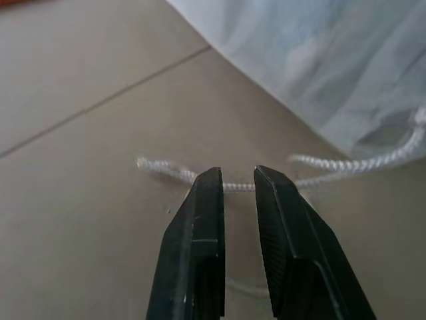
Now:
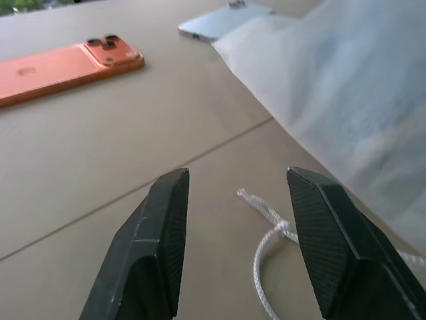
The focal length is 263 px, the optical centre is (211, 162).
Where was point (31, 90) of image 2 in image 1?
out of view
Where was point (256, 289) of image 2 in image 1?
hidden
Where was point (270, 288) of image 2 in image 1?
hidden
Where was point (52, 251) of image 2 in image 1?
out of view
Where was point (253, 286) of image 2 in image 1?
hidden
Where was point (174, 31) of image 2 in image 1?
out of view
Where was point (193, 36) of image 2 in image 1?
out of view
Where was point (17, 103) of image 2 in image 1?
out of view
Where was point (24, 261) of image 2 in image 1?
out of view
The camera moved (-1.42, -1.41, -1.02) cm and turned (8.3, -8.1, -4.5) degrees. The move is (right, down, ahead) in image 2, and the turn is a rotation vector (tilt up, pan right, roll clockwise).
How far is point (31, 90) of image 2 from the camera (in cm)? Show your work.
Same point in image 1: out of view, so can't triangulate
Estimated depth ≈ 25.1 cm
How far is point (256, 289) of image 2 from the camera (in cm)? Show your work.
Same point in image 1: hidden, so can't triangulate
Estimated depth ≈ 12.8 cm
